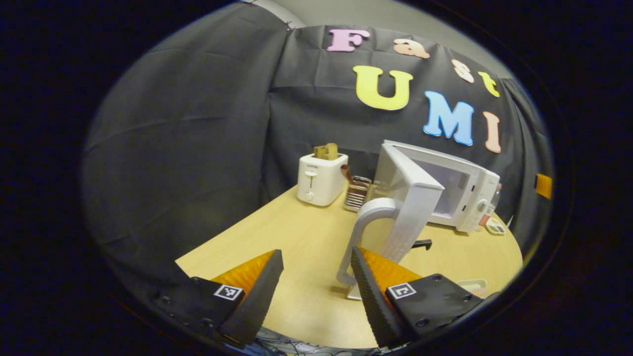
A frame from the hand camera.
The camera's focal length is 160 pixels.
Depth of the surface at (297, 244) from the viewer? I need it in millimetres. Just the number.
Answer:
359
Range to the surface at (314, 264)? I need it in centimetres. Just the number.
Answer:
29.8
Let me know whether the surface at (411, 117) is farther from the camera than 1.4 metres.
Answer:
no
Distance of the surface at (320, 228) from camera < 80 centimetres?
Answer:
yes
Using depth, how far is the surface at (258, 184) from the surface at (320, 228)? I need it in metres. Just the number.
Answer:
0.622
